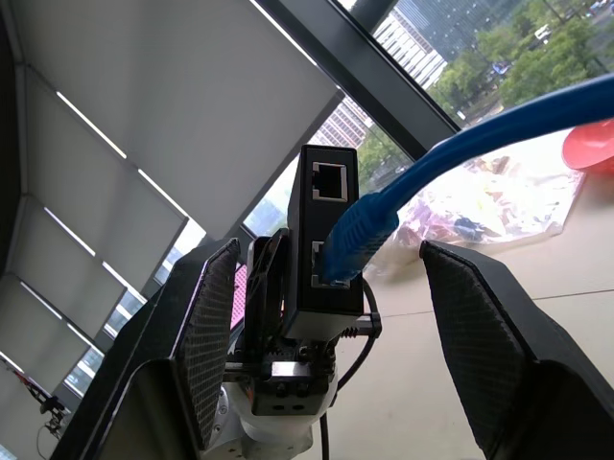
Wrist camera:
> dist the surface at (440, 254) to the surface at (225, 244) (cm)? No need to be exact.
Estimated: 5 centimetres.
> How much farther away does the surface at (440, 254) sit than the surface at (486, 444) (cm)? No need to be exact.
By about 2 centimetres.
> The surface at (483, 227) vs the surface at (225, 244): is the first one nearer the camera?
Nope.
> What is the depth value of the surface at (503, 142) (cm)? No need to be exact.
That's 6 centimetres.
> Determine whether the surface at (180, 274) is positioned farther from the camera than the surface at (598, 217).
Nope.
